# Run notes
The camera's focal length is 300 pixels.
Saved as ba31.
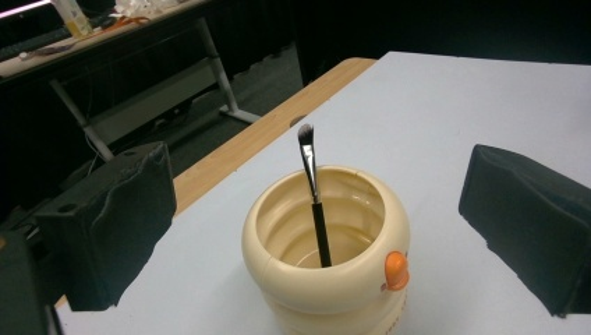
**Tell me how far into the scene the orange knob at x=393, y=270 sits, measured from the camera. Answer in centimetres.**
Approx. 15.2 cm.

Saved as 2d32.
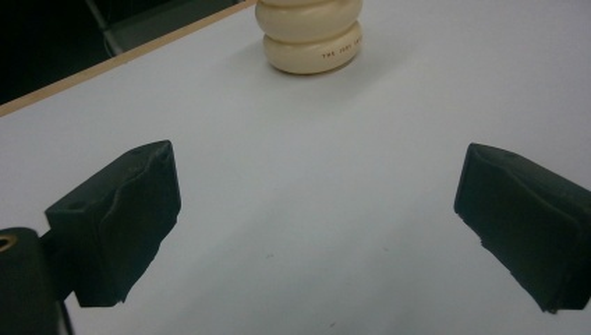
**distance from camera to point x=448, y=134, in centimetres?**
Approx. 21.4 cm.

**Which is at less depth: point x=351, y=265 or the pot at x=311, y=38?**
Point x=351, y=265.

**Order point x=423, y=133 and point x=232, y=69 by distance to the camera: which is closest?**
Point x=423, y=133.

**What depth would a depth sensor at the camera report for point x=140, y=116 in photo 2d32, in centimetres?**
Approx. 29.1 cm.

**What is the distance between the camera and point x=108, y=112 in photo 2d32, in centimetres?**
Approx. 30.6 cm.

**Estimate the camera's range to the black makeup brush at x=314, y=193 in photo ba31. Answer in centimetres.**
Approx. 20.3 cm.

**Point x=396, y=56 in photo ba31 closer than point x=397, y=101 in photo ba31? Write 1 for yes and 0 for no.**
0

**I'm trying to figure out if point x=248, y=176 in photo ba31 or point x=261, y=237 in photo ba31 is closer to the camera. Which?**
Point x=261, y=237 in photo ba31.

